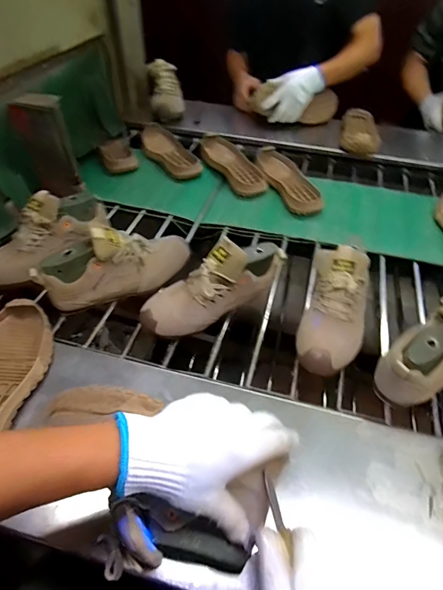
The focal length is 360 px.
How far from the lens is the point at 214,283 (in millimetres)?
577

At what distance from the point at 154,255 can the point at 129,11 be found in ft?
2.960

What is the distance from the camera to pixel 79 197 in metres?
0.709

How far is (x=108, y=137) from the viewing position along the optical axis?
3.425ft

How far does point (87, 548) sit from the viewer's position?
0.386 metres

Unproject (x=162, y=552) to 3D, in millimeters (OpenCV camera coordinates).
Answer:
(-62, 269, 372)

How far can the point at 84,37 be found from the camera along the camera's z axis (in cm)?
89.1

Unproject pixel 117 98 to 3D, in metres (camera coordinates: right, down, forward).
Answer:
(-0.343, -0.650, 1.179)

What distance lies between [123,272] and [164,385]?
22.5 centimetres

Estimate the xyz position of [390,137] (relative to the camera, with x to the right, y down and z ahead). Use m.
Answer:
(0.649, -0.603, 1.366)

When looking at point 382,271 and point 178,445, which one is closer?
point 178,445

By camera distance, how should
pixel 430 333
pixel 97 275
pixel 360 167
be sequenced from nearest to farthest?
pixel 430 333
pixel 97 275
pixel 360 167

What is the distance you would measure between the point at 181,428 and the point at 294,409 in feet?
0.681

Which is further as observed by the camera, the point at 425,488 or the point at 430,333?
the point at 430,333

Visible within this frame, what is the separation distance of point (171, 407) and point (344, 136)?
98.4 centimetres

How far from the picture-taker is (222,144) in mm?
1032

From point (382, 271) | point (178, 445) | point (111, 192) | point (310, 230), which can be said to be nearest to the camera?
point (178, 445)

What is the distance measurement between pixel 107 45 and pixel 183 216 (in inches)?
22.53

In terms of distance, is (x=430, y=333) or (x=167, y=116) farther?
(x=167, y=116)

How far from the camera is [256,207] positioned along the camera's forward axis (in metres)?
0.902

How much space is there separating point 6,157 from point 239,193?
531 mm

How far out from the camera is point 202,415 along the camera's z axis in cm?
36.5

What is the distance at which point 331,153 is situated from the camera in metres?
1.072
